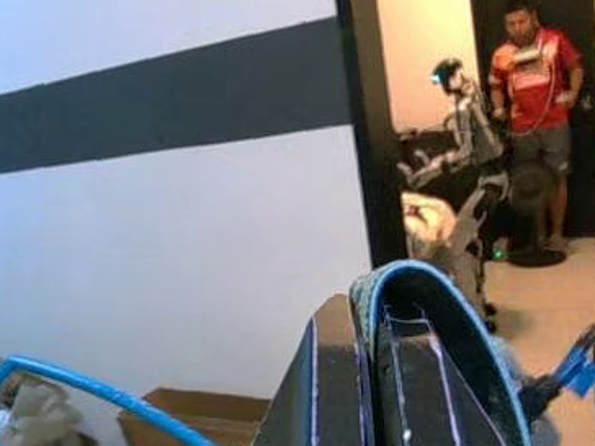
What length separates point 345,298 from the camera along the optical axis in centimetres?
9.5

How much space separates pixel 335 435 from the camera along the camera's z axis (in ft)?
0.233

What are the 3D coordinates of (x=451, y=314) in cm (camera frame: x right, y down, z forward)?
(2.6, 1.5, 10.9)

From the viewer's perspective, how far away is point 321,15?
3.882 ft

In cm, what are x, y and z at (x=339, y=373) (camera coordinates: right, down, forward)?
(0.5, 1.8, 7.9)

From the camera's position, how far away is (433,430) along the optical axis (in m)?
0.070

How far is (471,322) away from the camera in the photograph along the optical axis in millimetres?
108

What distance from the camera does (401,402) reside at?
7.3cm

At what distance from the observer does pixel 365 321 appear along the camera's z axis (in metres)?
0.091

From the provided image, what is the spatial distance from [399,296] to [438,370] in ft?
0.093

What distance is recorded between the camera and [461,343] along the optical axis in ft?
0.356

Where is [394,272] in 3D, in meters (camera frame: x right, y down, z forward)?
(0.016, 0.008, 0.106)

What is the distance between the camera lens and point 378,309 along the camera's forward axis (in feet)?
0.312
